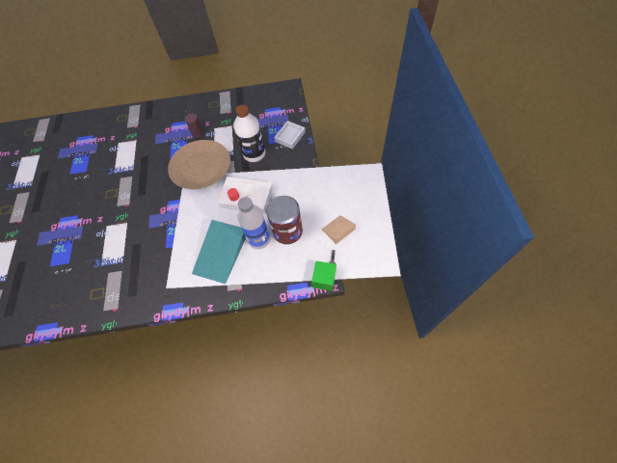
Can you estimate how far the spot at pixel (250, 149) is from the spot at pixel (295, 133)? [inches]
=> 6.2
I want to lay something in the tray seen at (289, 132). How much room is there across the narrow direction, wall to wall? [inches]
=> 2.0
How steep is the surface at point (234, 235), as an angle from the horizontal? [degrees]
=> 13
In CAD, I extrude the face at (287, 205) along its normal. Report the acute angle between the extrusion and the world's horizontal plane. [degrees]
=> 90
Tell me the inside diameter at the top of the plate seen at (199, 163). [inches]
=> 6.7
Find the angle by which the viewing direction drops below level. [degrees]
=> 62
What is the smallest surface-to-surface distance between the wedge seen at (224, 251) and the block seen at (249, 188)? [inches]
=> 2.1
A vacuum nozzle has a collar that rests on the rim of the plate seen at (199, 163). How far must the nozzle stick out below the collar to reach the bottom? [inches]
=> 0.6
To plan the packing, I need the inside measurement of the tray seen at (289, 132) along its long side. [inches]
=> 2.5
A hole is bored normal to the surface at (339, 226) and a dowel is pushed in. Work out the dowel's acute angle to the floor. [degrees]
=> 64
